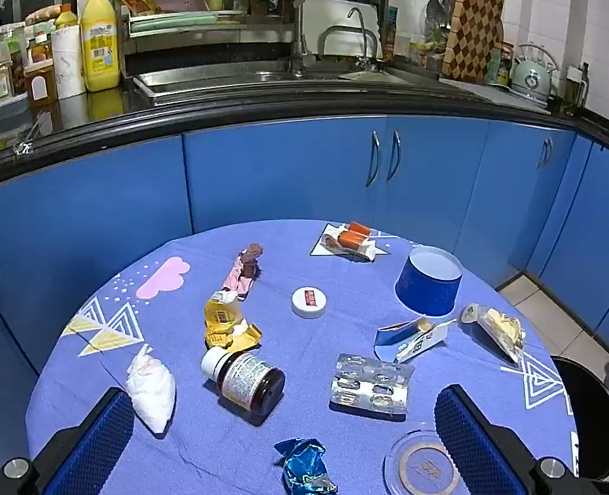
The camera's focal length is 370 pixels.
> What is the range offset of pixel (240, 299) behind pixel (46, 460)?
Close to 14.0 inches.
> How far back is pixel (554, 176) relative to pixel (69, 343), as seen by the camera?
Approximately 33.6 inches.
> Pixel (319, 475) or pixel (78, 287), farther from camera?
My answer is pixel (78, 287).
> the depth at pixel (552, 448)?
About 10.5 inches.
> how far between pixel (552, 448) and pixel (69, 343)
Looks like 20.6 inches.
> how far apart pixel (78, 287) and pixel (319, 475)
Looks like 18.9 inches.
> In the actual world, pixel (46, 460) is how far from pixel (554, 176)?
Approximately 61.9 inches.
